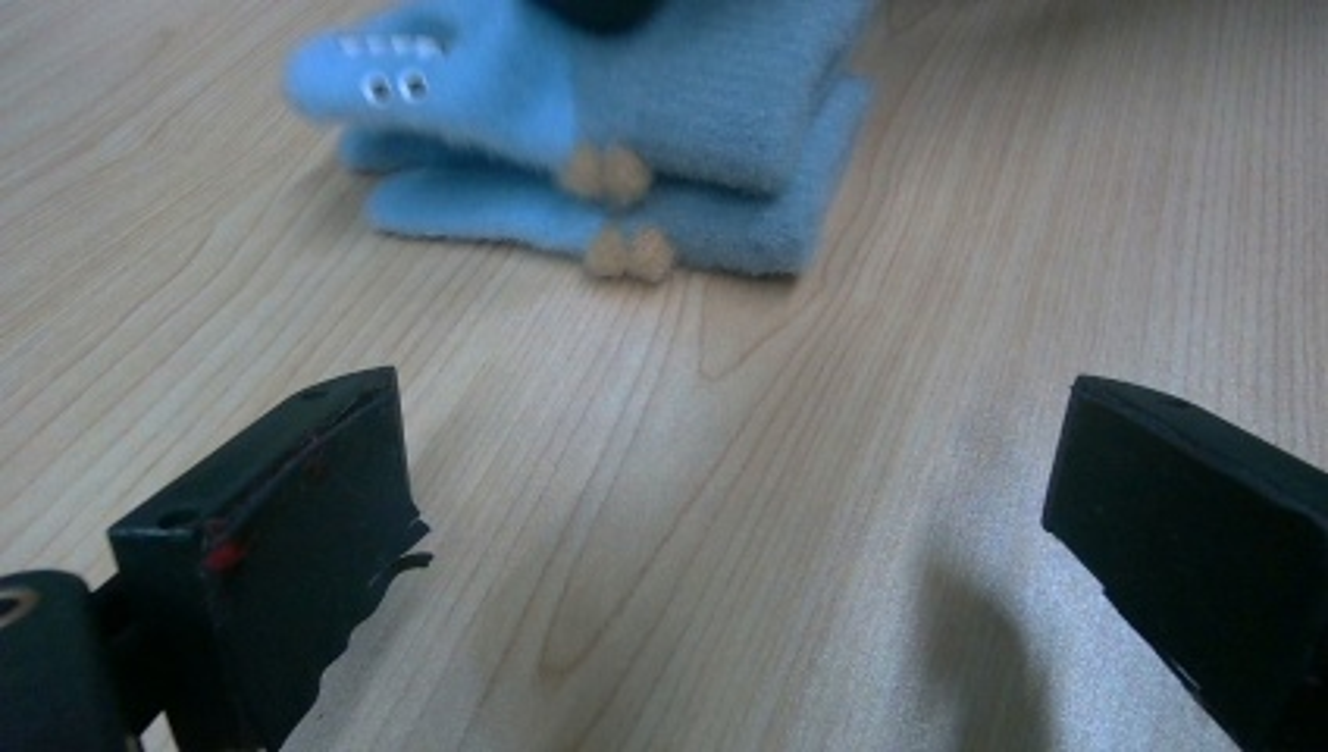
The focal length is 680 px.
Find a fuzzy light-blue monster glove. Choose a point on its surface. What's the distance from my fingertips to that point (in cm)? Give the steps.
Where the fingertips would meet: pixel (721, 421), depth ≈ 11.4 cm
Fuzzy light-blue monster glove: pixel (681, 101), depth ≈ 13.0 cm
Forward = object depth - fingertip depth = 13.0 - 11.4 = 1.6 cm
Right of the fingertips ≈ -0.6 cm
Down from the fingertips ≈ -6.0 cm
Distance = √(forward² + right² + down²) = √(1.6² + (-0.6)² + (-6.0)²) = 6.2 cm
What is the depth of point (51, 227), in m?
0.173
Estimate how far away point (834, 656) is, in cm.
10.1
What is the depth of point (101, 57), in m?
0.220
